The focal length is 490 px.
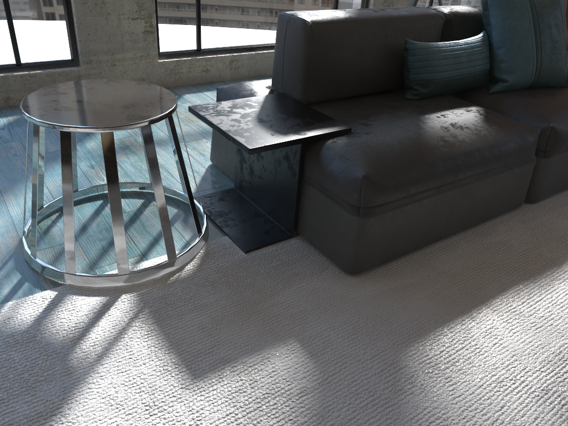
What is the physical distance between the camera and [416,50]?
1.97 m

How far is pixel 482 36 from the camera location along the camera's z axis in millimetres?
2221

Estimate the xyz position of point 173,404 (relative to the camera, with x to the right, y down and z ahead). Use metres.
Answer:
(-0.26, 0.44, 1.14)

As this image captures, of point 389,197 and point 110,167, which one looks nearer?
point 110,167

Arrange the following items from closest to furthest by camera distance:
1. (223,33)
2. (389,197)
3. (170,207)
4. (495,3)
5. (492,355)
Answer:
1. (492,355)
2. (389,197)
3. (170,207)
4. (495,3)
5. (223,33)

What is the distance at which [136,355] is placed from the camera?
1.26 metres

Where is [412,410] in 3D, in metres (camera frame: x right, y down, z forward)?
(0.31, 0.47, 1.17)

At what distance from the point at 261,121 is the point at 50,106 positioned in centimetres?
65

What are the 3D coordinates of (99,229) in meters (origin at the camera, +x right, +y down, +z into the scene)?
(-0.66, 0.06, 1.75)

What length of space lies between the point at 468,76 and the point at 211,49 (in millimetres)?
1832

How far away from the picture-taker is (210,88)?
323 cm

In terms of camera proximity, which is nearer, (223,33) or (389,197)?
(389,197)

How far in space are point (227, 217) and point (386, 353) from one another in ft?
2.63

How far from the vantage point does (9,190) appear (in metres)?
1.93

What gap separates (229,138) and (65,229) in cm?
56

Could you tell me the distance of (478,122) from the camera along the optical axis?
1848 millimetres

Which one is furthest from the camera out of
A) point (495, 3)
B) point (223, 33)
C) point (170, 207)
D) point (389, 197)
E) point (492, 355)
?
point (223, 33)

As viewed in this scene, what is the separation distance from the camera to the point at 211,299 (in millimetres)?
1466

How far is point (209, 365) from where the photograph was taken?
49.2 inches

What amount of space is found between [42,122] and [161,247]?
22.0 inches

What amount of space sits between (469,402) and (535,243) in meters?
0.89

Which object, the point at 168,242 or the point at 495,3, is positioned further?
the point at 495,3

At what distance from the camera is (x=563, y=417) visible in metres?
1.19
